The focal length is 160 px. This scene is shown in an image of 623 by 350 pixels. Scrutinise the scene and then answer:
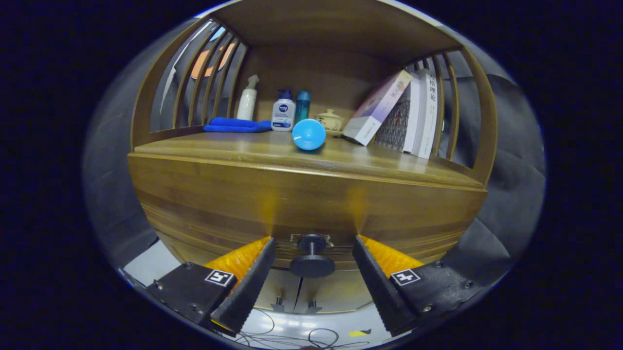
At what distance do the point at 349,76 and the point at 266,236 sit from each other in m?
0.58

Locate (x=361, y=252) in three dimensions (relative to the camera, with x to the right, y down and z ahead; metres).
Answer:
(0.038, 0.072, 0.113)

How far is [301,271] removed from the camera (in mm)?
108

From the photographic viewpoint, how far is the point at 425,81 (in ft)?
0.73

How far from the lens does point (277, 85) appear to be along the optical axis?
1.451 feet

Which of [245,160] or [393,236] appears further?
[393,236]

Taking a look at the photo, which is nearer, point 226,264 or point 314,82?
point 226,264

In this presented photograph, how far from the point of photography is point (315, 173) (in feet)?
0.36

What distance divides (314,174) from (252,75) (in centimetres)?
57.0

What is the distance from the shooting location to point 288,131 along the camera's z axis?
477 millimetres

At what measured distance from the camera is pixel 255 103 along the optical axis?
0.47m

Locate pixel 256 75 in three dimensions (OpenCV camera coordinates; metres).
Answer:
(-0.211, -0.415, 0.406)

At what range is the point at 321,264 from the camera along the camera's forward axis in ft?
0.35

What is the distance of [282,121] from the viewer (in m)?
0.46

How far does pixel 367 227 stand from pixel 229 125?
416mm

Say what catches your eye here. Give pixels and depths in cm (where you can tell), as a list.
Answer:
- folded blue cloth [236,125]: 35.8 cm
- pale spray bottle [247,99]: 41.3 cm
- small lidded ceramic pot [330,120]: 43.5 cm
- slim teal bottle [302,107]: 45.4 cm
- white pump bottle [283,112]: 44.4 cm
- wooden cabinet [302,204]

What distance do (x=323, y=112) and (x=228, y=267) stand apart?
1.741 feet

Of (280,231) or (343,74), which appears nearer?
(280,231)
